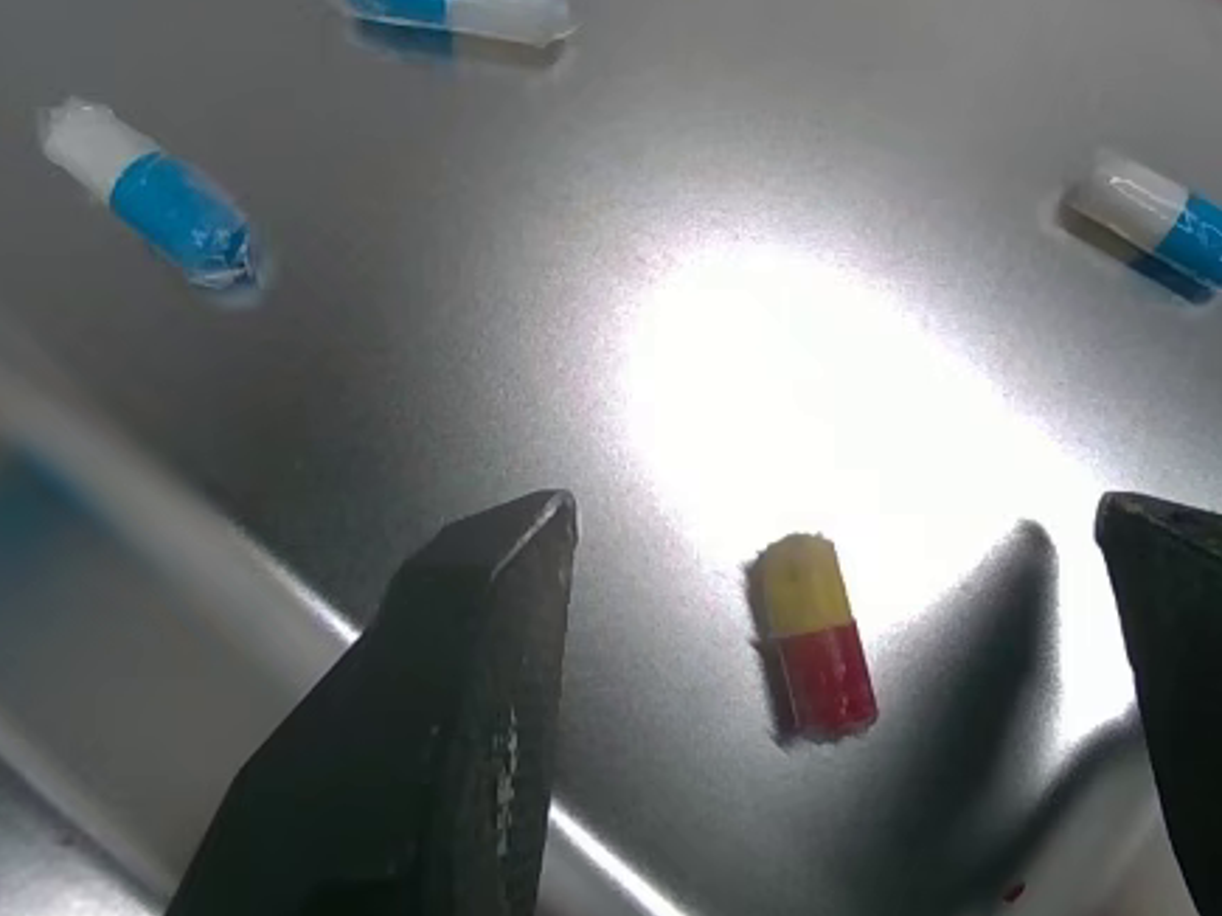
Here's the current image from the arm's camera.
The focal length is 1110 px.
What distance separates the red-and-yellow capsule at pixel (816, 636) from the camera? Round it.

10 centimetres.

